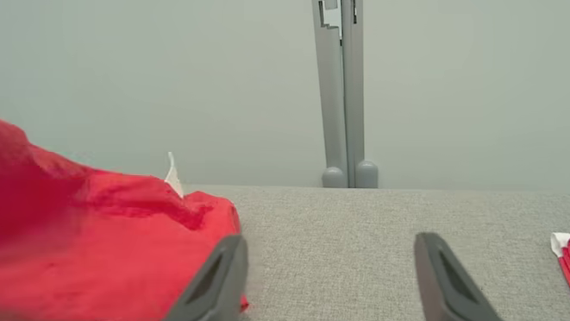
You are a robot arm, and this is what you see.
<question>Point [234, 152] is how far from the camera? Use inches. Digits only.</question>
<answer>29.7</answer>
<question>Point [541, 151] is how far from the camera? Use inches. Digits only.</question>
<answer>25.5</answer>
<question>Point [78, 140] is how far from the camera? Use inches. Digits only.</question>
<answer>32.2</answer>
<question>Point [311, 175] is how far from the camera? Use inches. Digits only.</question>
<answer>29.2</answer>
<question>Point [257, 66] is how far from the camera? Use inches. Digits only.</question>
<answer>26.9</answer>
<question>Point [153, 62] is how far from the camera? Use inches. Digits only.</question>
<answer>28.3</answer>
<question>How far away from the viewer does point [291, 56] sit? Use inches. Digits only.</question>
<answer>26.1</answer>
<question>What is the direct line distance between point [541, 151] and point [234, 152]? Use inches. Digits only.</question>
<answer>19.9</answer>
